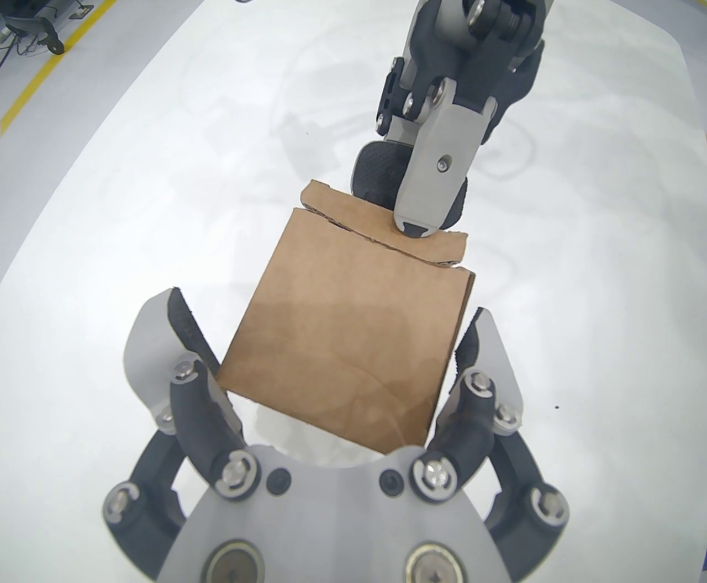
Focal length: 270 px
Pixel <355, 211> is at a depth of 118 mm.
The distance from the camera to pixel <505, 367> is 90 mm.
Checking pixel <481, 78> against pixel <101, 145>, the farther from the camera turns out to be pixel <101, 145>.
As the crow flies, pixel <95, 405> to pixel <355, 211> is 198 mm.
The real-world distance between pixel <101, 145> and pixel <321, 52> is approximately 219 mm.
